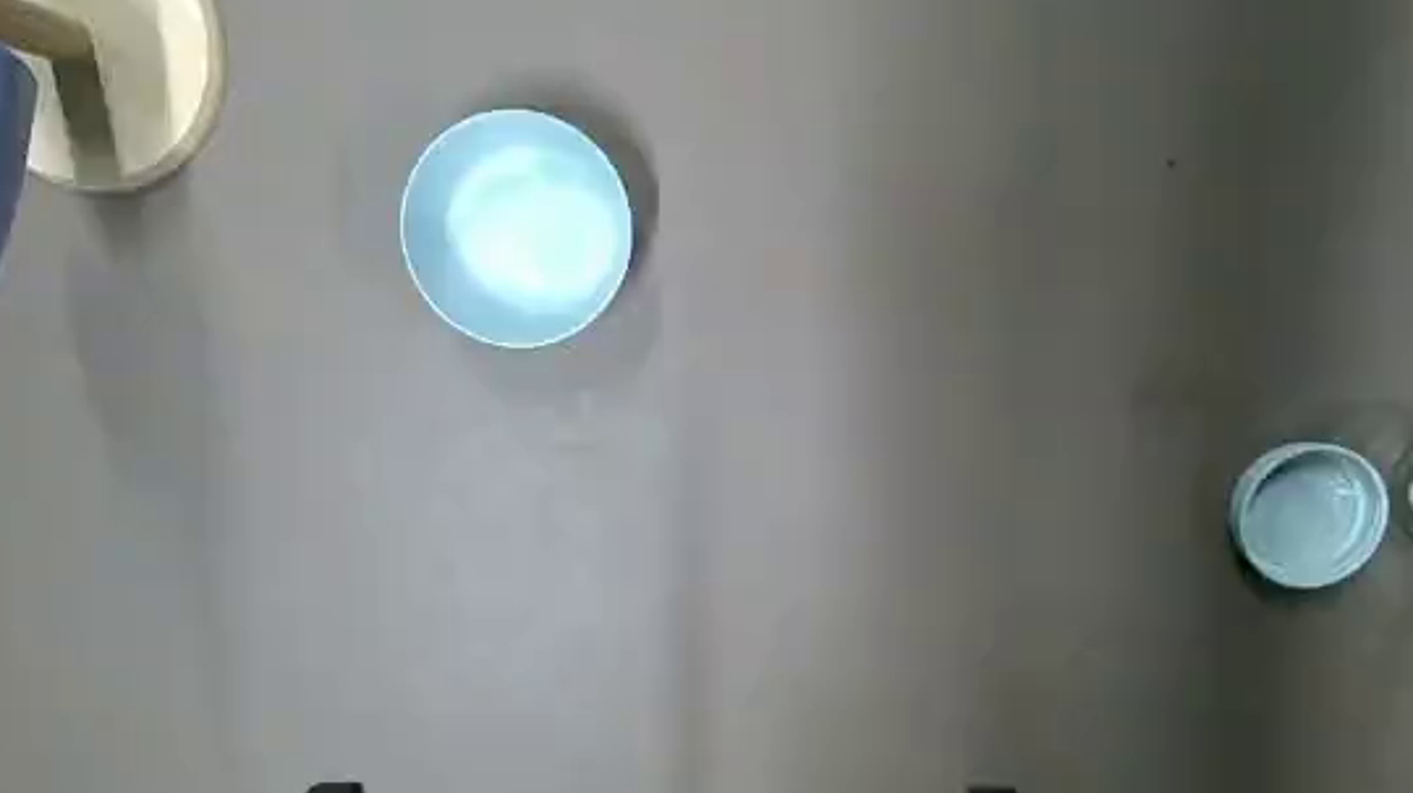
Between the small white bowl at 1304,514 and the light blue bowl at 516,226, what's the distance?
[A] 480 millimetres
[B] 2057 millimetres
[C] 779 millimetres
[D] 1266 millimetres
[A]
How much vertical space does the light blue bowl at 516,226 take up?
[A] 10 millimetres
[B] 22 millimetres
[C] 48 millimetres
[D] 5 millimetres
[B]
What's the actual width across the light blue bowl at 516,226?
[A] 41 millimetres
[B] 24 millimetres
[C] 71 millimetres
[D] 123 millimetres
[D]
